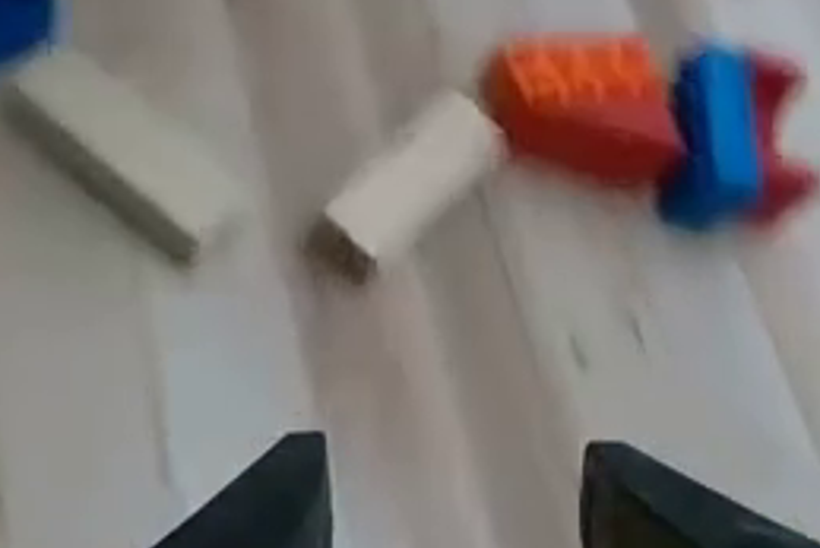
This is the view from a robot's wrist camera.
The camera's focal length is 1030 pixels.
Suppose the fingers open to 120 millimeters. Is the orange block at <574, 87> narrow enough to slip between them?
Yes
what sideways direction should the orange block at <574, 87> move in to be centred in the image horizontally?
Left
